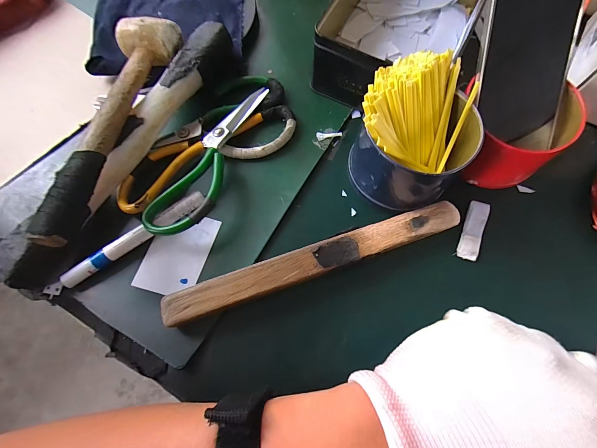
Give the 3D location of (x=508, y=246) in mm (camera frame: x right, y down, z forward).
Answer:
(202, 22, 284)

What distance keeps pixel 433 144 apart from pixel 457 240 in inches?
3.73

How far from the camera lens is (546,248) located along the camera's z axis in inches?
11.37

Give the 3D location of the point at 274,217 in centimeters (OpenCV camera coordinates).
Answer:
(-2.4, -0.7, 29.5)

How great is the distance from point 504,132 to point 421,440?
1.044 ft

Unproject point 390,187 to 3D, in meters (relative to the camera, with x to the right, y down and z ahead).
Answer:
(0.088, -0.035, 0.283)

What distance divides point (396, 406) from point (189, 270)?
0.21 metres

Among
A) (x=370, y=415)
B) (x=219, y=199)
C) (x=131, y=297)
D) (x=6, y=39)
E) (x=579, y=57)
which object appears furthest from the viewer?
(x=6, y=39)

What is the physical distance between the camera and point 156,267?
28.3 cm

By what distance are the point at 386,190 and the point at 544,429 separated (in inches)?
8.04

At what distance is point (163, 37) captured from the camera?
315 mm

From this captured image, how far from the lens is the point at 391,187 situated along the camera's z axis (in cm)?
28.3

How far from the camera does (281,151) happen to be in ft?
1.05

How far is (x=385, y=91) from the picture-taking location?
241 mm

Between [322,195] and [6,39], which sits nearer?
[322,195]

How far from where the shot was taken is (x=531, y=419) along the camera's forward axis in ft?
0.39

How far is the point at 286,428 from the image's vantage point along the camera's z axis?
0.14m

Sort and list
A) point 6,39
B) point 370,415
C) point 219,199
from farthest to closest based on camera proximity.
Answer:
1. point 6,39
2. point 219,199
3. point 370,415

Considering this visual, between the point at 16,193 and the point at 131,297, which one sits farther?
the point at 16,193

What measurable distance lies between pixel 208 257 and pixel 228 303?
0.06 metres

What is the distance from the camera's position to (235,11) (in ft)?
1.25

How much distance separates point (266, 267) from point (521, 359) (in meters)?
0.18
